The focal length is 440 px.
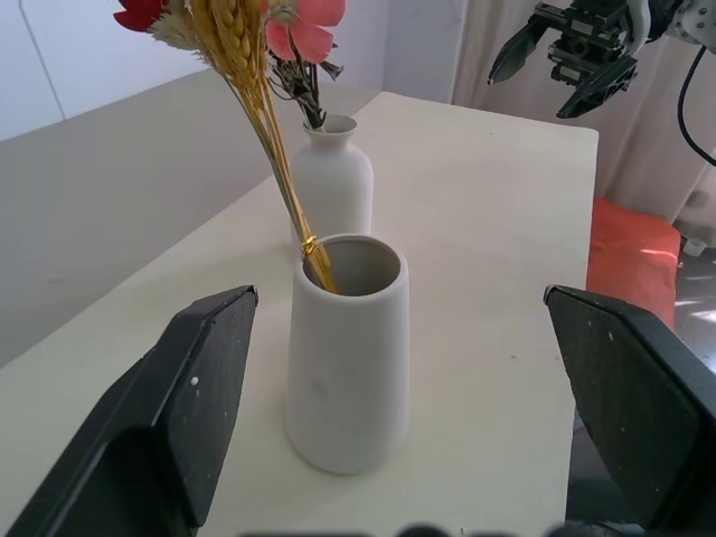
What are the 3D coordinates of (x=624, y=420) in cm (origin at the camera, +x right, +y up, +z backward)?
(4.5, -2.5, -7.4)

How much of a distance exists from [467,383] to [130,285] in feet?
0.99

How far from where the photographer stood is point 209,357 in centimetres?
7.3

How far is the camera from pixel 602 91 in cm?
32.5

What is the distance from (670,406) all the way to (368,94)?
86.3 centimetres

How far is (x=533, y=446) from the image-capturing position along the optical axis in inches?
11.27

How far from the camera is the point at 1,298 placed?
0.38 metres

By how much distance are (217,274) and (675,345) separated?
38.8cm

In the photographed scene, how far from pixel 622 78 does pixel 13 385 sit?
1.641ft

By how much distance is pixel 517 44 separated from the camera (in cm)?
35.5

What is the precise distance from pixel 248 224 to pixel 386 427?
294mm

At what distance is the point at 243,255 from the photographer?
17.11 inches

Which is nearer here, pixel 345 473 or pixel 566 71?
pixel 345 473

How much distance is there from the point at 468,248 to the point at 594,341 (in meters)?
0.38

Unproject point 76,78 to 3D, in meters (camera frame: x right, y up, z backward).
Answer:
(-0.442, 0.306, -0.679)

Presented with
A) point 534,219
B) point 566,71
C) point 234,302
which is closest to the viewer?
point 234,302

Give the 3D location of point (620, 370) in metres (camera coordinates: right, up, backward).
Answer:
(0.045, -0.017, -0.074)

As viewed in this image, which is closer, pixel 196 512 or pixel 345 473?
pixel 196 512

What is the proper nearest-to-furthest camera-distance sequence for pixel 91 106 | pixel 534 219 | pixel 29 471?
pixel 29 471
pixel 534 219
pixel 91 106

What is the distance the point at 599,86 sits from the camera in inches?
12.62

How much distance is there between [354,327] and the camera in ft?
0.67

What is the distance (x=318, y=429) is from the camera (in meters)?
0.24

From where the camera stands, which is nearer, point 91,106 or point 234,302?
point 234,302
